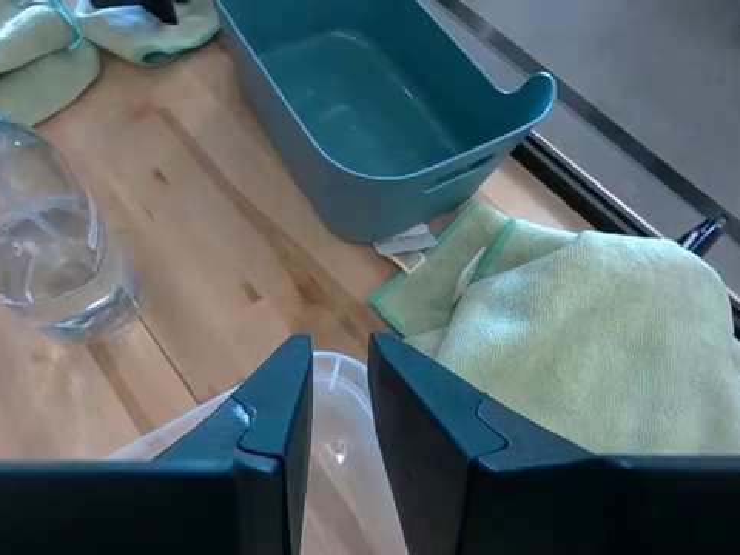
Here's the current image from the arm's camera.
Question: If I jog the gripper right, will it be heading away from the dark teal basket at column 393, row 125? (Y/N)
Answer: N.

Question: As seen in this image, should the gripper go up or down to move toward the dark teal basket at column 393, row 125?
Answer: up

